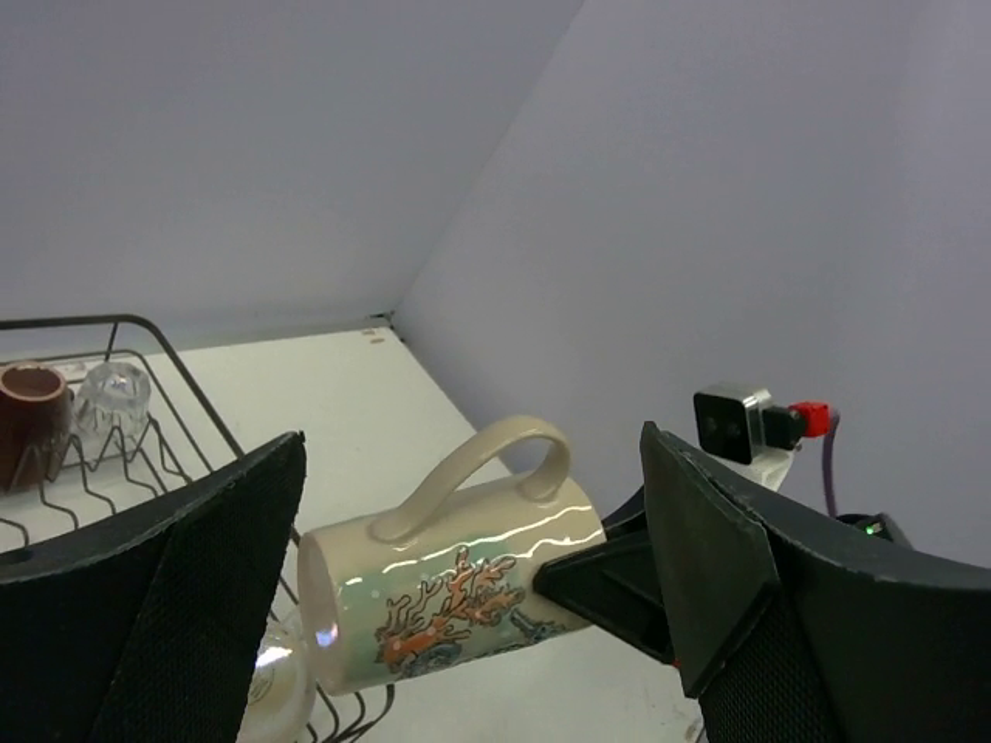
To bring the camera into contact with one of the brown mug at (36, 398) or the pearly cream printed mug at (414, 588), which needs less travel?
the pearly cream printed mug
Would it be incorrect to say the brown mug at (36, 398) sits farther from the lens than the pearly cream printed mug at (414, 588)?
no
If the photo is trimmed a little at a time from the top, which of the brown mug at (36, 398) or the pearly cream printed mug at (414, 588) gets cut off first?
the brown mug
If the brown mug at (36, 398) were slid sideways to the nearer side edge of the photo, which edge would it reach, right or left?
left
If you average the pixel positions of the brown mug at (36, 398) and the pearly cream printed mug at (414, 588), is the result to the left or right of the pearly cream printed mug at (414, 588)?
left
